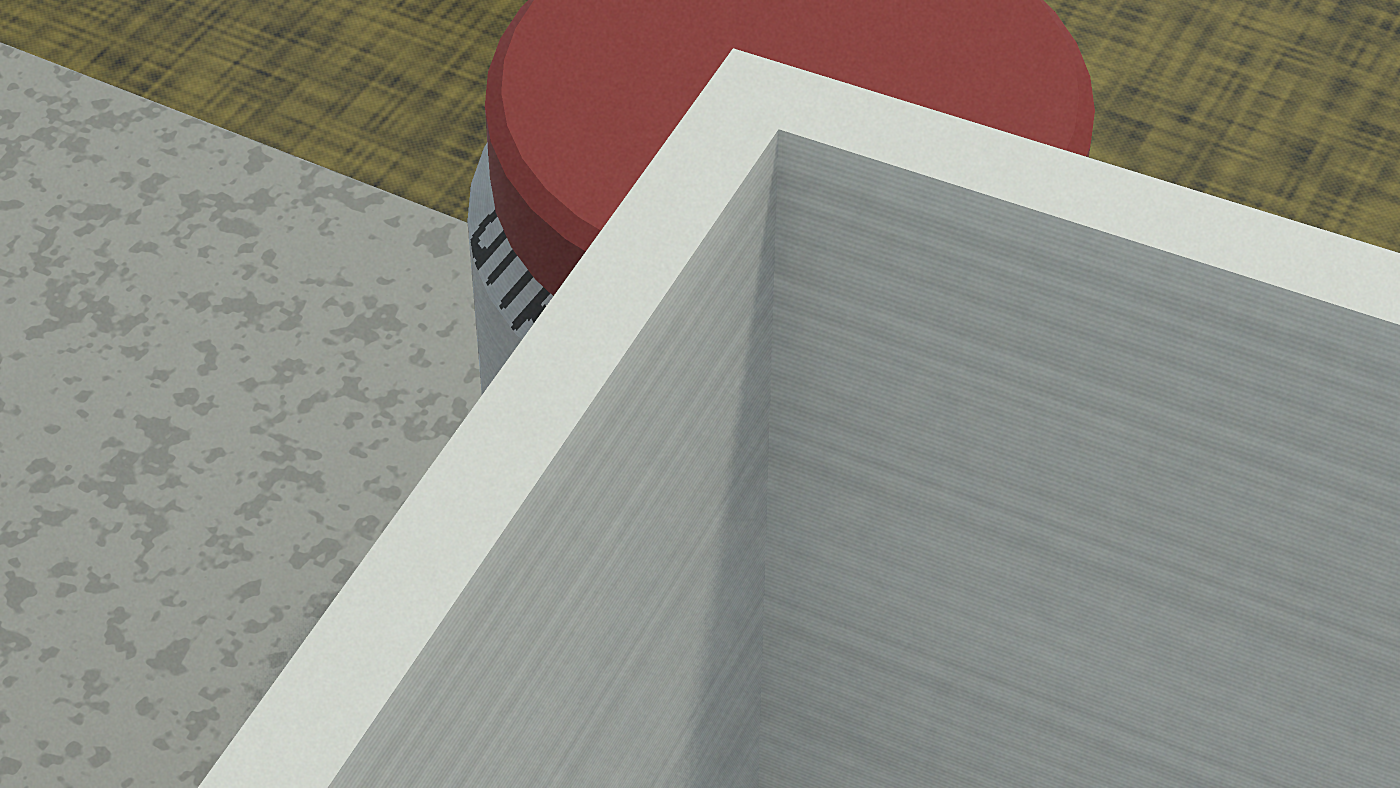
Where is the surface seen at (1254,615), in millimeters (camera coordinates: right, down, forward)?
(48, 19, 238)

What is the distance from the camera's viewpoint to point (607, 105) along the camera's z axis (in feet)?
1.023

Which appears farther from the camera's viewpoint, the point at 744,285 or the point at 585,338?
the point at 744,285

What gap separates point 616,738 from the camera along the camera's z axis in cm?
23.7

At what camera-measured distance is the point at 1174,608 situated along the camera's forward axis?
0.242 metres

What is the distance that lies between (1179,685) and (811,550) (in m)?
0.037

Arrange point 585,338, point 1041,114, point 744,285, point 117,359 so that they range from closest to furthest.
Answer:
point 585,338
point 744,285
point 1041,114
point 117,359

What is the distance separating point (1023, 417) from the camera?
23.4cm

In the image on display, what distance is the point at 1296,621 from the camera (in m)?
0.236

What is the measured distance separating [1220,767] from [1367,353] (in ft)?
0.188

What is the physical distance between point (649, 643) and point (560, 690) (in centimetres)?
2.0

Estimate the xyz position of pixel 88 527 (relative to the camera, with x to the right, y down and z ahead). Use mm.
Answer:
(-93, 20, 417)

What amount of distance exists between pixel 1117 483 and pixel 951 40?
0.099 m

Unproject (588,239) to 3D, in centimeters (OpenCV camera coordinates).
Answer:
(-1.2, -1.7, 29.8)

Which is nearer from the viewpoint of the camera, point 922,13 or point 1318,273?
point 1318,273

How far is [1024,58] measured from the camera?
1.042 feet

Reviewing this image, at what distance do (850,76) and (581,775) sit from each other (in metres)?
0.112

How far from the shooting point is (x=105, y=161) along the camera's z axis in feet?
1.554

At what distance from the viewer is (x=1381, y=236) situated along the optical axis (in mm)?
1351

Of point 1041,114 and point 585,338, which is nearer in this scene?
point 585,338

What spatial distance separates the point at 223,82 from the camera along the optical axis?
1.429m

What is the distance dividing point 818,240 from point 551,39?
9.8 cm

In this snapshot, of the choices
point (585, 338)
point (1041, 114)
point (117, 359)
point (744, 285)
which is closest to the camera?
point (585, 338)
